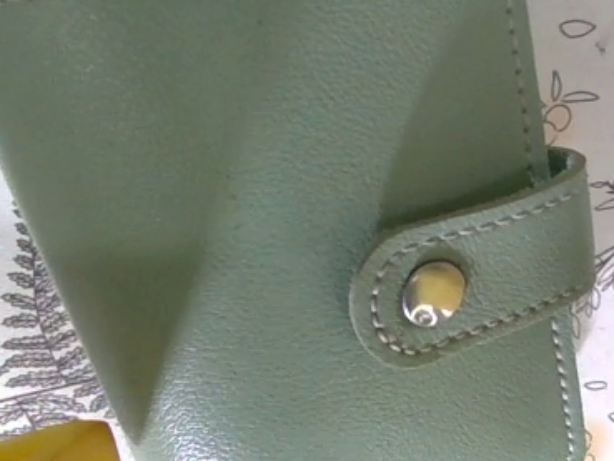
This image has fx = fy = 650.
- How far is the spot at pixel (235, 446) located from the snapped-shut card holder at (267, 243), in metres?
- Best guess: 0.031 m.
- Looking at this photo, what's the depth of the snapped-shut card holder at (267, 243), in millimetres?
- Close to 88 mm.
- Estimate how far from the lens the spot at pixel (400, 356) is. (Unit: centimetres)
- That's 9.1 cm.
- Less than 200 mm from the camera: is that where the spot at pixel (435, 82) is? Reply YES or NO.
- YES
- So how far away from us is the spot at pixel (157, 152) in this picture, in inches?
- I'd say 3.3 in.
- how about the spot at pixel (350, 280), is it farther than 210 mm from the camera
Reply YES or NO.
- NO
